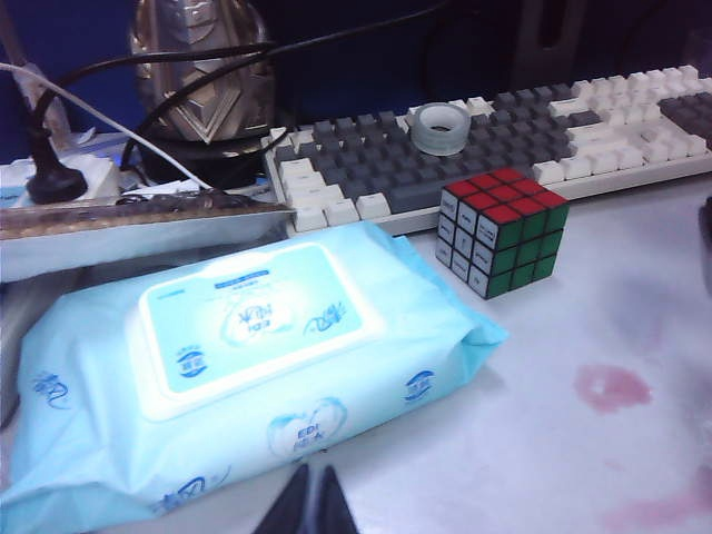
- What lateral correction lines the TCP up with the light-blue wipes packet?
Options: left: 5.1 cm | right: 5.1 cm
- left: 5.1 cm
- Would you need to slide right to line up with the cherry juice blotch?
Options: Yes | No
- Yes
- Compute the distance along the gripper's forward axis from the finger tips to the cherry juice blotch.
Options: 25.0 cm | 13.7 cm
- 13.7 cm
